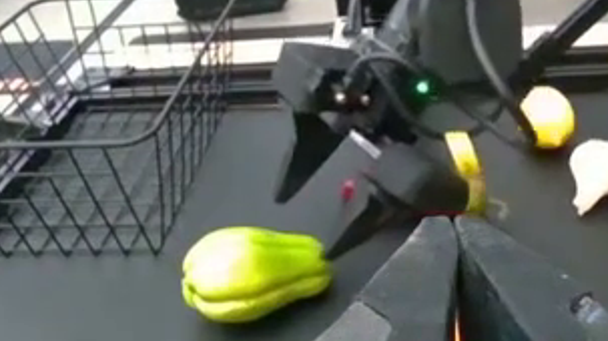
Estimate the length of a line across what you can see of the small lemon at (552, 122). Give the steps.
Physical size ≈ 6.0 cm
Edge pixels: (538, 87), (562, 145)
Apparent size = √((562 − 538)² + (145 − 87)²) = 63 px
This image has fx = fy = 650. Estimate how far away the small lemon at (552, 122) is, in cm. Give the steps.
Distance = focal length × physical size / apparent size = 650 × 6.0 / 63 = 61.9 cm
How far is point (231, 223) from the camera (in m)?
0.553
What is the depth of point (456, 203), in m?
0.415
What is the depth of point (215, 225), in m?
0.551
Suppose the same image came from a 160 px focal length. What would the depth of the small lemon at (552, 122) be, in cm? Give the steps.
Distance = focal length × physical size / apparent size = 160 × 6.0 / 63 = 15.2 cm
